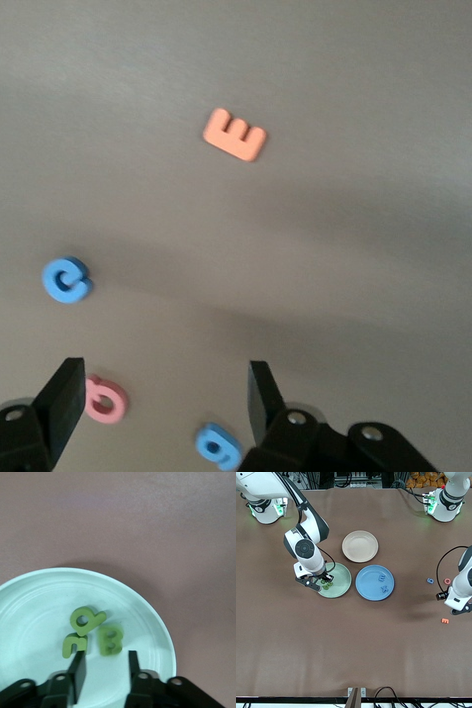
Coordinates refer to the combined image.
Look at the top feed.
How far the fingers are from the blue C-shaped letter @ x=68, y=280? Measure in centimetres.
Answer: ~13.1 cm
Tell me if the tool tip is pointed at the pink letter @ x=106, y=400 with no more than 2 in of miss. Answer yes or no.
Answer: No
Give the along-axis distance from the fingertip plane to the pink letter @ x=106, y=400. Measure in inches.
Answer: ~4.7 in
